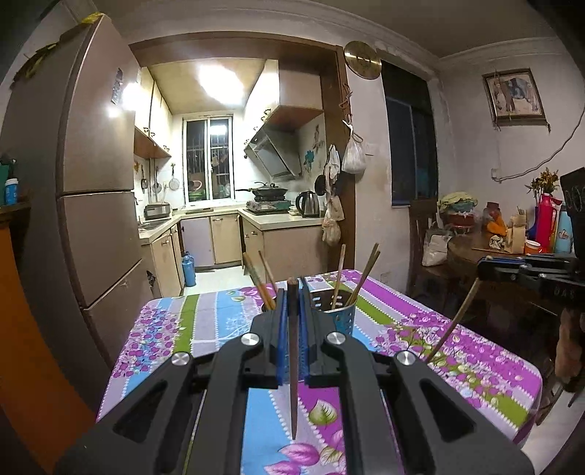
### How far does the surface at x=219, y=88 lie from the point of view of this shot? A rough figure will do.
2.1 m

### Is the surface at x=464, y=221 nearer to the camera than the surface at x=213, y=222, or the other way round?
the surface at x=464, y=221

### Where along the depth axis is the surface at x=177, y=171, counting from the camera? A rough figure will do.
2.9 m

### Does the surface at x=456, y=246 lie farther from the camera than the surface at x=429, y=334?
yes

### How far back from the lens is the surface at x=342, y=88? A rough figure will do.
1.2 m

